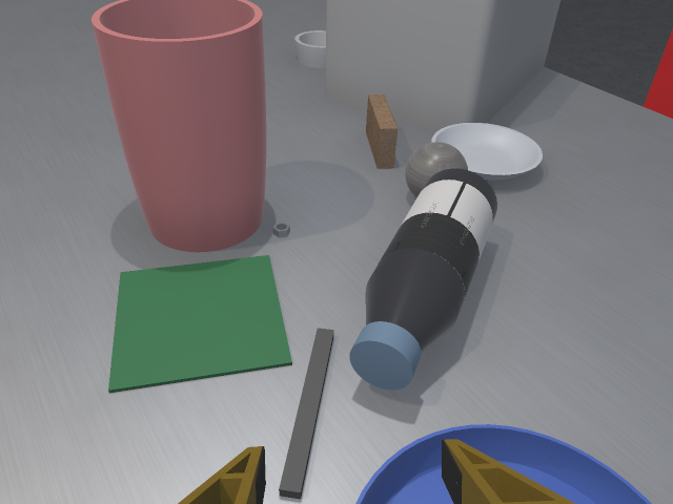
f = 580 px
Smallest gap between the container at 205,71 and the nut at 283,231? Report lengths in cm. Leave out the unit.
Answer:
1.1
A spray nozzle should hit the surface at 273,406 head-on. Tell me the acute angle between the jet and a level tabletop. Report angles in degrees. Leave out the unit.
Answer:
90
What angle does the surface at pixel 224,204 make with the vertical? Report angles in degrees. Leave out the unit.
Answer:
5
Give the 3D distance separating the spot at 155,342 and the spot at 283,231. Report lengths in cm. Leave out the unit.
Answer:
11.2
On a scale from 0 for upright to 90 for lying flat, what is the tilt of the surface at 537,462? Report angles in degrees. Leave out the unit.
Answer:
22
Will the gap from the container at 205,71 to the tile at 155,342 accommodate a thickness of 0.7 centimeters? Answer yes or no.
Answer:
Yes.
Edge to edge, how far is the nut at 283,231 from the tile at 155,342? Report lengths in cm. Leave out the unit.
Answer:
2.1
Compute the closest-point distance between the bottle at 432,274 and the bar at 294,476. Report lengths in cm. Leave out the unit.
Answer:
1.8
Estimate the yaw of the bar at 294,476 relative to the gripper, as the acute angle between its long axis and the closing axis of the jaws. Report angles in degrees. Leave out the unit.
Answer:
79
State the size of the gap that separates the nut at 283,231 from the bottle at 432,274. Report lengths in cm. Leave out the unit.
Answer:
7.4
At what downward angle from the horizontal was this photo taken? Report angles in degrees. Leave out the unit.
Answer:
38
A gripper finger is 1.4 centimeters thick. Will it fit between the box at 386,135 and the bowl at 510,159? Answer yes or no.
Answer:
Yes.
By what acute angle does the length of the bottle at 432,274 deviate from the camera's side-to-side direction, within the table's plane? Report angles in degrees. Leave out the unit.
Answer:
67
